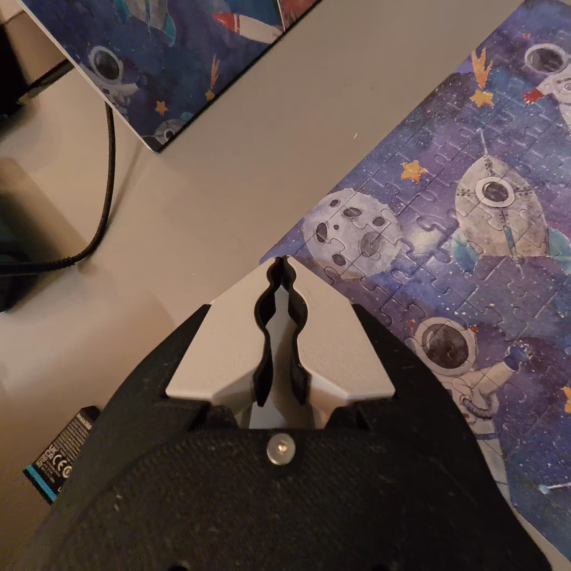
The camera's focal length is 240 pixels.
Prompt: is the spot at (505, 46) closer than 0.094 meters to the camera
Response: no

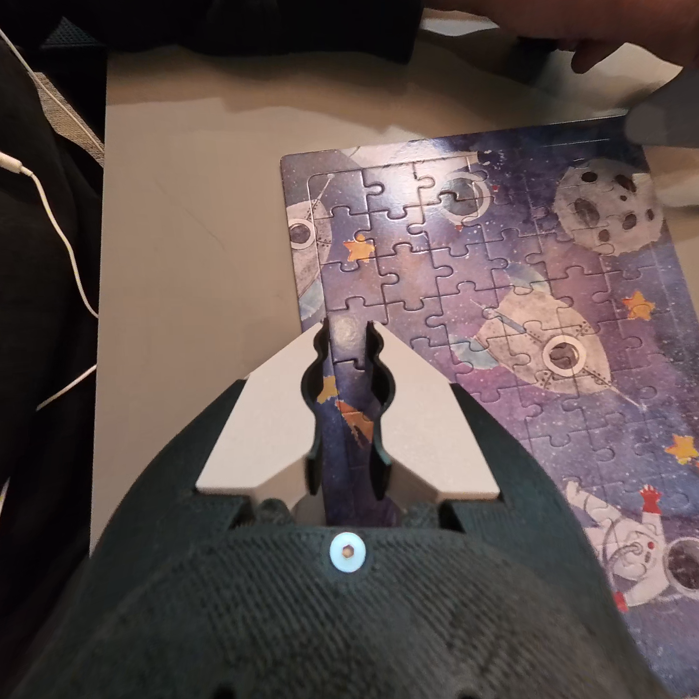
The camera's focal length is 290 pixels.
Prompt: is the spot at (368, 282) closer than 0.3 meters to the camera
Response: yes

